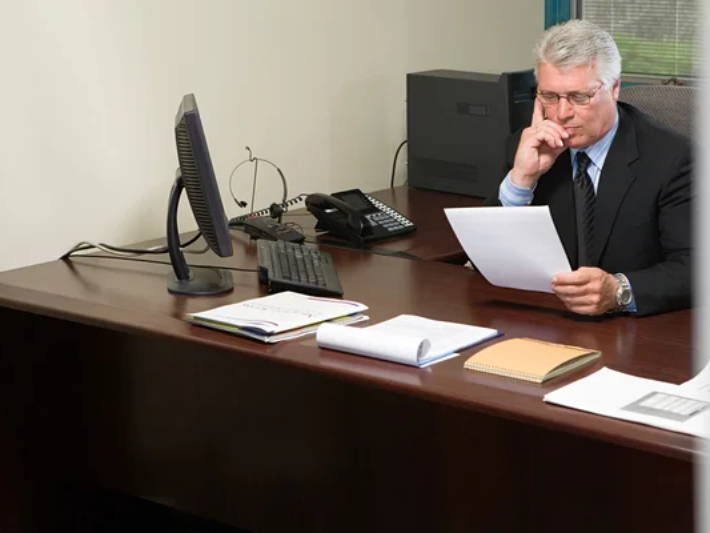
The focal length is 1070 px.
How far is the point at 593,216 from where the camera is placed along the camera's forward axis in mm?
2220

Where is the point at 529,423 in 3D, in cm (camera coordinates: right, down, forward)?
(23, 20, 139)

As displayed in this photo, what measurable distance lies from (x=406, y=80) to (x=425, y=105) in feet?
0.41

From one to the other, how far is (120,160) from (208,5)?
49 centimetres

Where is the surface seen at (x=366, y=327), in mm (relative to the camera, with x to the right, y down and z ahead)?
(20, 103, 1812)

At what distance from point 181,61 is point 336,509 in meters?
1.29

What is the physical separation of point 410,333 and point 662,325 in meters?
0.44

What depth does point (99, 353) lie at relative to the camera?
2.35 m

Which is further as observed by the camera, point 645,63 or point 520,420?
point 645,63

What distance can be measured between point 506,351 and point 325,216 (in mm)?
1033

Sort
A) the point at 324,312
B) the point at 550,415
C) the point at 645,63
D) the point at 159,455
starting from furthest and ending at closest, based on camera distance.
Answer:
1. the point at 645,63
2. the point at 159,455
3. the point at 324,312
4. the point at 550,415

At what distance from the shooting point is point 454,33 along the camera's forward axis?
361cm

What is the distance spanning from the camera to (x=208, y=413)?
2210 mm

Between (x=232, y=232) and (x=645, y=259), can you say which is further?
(x=232, y=232)

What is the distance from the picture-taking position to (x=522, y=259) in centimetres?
187

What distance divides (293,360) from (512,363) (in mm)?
337

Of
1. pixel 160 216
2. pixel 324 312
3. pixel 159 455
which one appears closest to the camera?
pixel 324 312

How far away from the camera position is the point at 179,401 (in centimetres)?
226

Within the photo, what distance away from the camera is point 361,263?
2.35 m

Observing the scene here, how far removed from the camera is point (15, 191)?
2.44m

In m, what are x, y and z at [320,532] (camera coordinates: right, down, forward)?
(-0.07, 0.52, 2.09)

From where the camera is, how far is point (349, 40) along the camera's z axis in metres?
3.22
